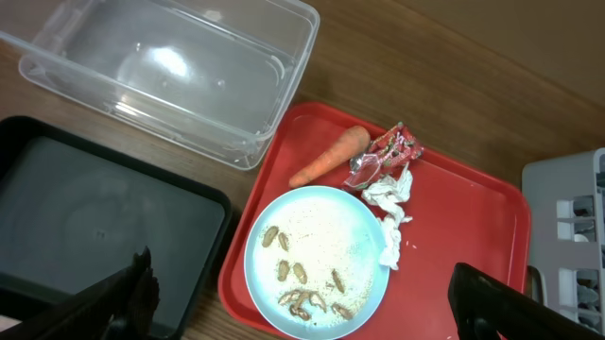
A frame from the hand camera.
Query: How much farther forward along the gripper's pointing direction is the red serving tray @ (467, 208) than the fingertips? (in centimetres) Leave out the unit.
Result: 31.9
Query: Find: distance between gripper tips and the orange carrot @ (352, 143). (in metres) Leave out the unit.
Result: 0.332
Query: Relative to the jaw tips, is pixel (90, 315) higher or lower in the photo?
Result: lower
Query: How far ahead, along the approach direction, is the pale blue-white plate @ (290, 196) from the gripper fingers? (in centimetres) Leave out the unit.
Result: 26.7
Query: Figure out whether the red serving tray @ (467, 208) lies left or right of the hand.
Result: right
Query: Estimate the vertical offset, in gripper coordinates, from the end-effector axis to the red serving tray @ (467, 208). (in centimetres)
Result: down: 18.1
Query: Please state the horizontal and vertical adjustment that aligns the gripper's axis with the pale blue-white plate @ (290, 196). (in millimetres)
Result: left: 16 / down: 131
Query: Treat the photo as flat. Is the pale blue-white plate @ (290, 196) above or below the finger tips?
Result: above
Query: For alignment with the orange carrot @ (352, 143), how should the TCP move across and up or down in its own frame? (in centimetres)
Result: right: 6.6 / down: 7.6
